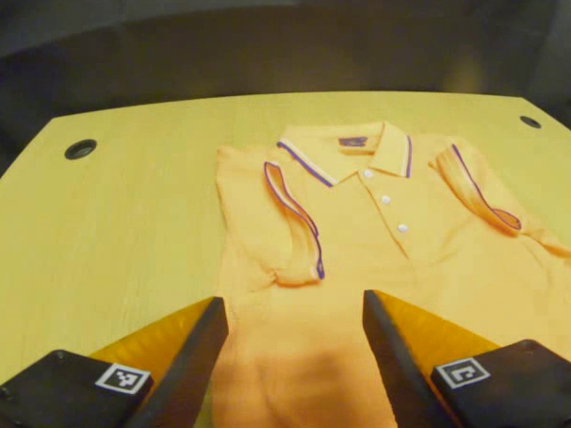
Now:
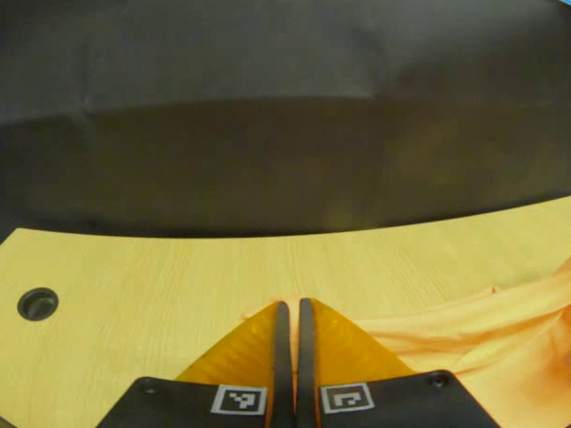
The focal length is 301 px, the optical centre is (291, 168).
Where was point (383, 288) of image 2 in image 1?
[308, 117]
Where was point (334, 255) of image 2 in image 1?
[279, 103]
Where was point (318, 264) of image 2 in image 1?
[268, 107]
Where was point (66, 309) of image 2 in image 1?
[100, 149]
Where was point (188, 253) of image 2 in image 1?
[186, 107]
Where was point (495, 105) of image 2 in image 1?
[390, 12]
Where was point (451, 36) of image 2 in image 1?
out of view
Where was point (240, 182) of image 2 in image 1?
[219, 60]
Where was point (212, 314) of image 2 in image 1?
[202, 130]
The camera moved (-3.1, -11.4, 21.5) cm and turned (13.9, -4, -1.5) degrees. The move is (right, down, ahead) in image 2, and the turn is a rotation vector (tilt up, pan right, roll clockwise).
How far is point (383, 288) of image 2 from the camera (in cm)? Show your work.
In image 1: (308, 117)
Lens distortion: too large to triangulate
Estimated depth ≈ 27.8 cm
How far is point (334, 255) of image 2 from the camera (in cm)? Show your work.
In image 1: (279, 103)
Lens distortion: too large to triangulate
Estimated depth ≈ 33.0 cm
